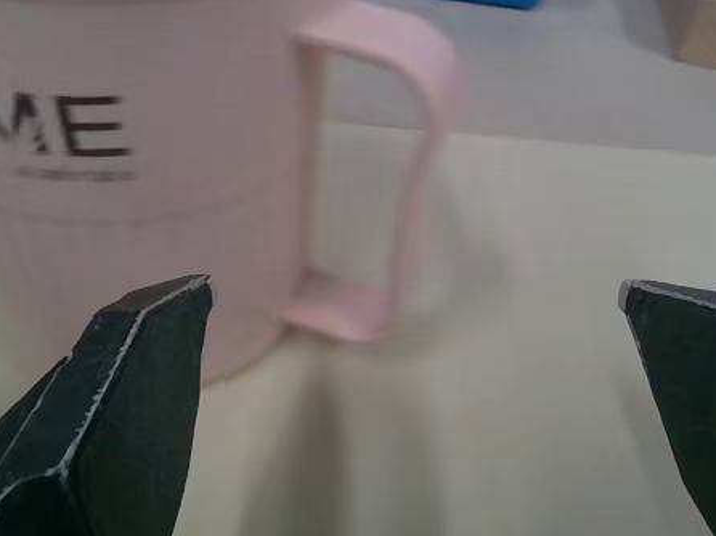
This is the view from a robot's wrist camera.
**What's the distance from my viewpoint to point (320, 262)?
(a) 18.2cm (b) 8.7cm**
a

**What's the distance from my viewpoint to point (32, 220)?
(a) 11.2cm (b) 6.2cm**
a

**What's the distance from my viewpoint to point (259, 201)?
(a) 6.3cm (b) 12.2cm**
b

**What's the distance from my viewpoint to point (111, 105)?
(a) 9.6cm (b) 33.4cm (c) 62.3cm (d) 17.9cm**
a

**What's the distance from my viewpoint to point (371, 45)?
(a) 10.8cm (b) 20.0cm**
a

